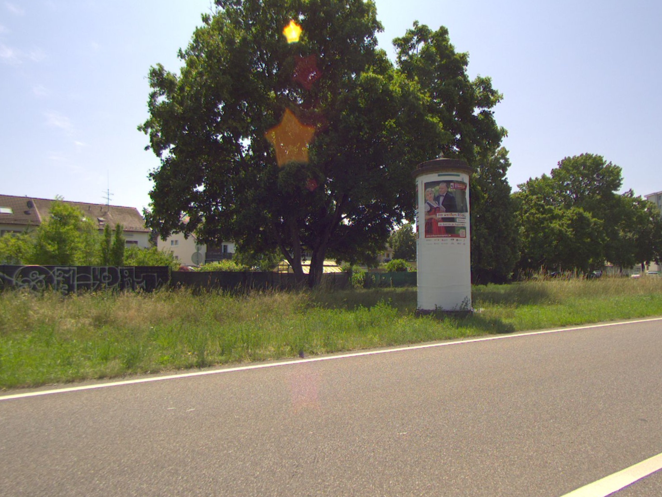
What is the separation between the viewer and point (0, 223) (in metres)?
45.4

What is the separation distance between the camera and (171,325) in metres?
9.07

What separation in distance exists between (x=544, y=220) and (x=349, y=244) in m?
48.0

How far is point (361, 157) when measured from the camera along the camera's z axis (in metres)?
19.0

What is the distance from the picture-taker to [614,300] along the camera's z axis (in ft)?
52.8

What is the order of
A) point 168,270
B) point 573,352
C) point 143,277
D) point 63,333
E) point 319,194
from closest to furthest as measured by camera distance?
1. point 573,352
2. point 63,333
3. point 319,194
4. point 143,277
5. point 168,270

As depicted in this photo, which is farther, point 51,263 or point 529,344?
point 51,263

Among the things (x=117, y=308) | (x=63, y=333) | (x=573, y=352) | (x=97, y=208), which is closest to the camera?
(x=573, y=352)

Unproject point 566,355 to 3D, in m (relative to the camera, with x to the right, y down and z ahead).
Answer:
(3.78, 1.65, 7.22)

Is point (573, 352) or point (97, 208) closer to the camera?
point (573, 352)

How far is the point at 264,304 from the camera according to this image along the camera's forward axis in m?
11.3

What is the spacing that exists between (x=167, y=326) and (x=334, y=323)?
3349 millimetres

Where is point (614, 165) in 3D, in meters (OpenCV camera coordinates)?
(46.20, -13.04, 73.78)

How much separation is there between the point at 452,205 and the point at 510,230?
37370 millimetres

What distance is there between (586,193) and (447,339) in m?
82.9

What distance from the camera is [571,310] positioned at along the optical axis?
13.0m

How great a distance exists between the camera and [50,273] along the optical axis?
18919 millimetres

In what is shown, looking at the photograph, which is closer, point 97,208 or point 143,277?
point 143,277

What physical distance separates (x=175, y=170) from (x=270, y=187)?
15.1 ft

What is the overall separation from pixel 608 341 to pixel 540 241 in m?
53.0

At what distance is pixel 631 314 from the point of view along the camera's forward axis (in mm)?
12837

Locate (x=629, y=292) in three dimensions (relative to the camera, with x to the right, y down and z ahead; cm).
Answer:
(1248, 177, 1887)

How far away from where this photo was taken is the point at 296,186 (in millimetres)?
19495
